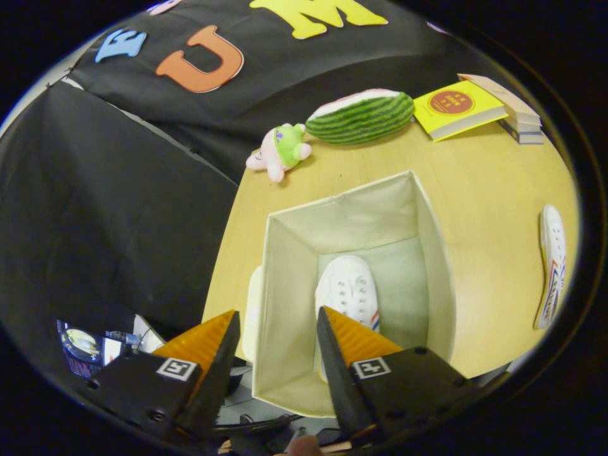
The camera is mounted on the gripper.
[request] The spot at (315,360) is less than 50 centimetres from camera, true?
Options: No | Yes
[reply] Yes
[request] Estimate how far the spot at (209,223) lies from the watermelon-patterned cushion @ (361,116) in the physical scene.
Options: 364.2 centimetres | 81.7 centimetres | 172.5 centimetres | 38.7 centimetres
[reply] 81.7 centimetres
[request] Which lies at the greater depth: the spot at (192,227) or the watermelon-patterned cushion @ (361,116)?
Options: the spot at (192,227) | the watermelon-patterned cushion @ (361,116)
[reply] the spot at (192,227)
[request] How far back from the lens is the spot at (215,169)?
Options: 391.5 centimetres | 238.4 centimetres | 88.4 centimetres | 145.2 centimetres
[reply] 88.4 centimetres
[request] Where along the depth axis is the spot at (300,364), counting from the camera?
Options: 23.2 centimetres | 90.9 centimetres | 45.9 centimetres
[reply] 23.2 centimetres
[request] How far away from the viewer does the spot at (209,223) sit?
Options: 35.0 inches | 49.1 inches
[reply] 35.0 inches
